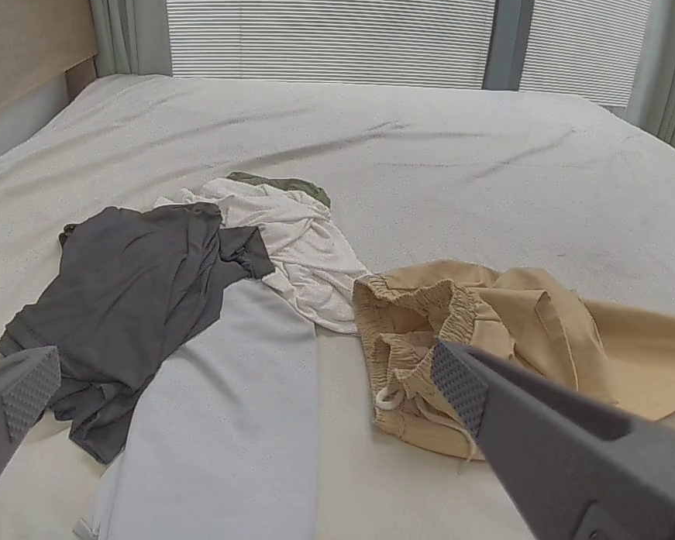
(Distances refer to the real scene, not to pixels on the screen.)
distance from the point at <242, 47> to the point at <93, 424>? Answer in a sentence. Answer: As the crow flies, the point at <242, 47> to the point at <93, 424> is 136 centimetres.
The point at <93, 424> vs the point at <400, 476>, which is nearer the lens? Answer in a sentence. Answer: Depth-wise, of the point at <93, 424> and the point at <400, 476>, the nearer is the point at <93, 424>.
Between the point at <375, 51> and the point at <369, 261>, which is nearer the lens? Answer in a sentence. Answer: Of the point at <369, 261> and the point at <375, 51>, the one in front from the camera's view is the point at <369, 261>.
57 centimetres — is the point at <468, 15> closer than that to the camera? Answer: No.
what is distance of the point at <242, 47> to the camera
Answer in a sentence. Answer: From where the picture was taken, the point at <242, 47> is about 127 centimetres away.
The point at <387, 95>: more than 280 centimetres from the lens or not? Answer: No.
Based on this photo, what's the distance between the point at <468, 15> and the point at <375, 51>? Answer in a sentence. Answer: As the crow flies, the point at <468, 15> to the point at <375, 51> is 43 centimetres.
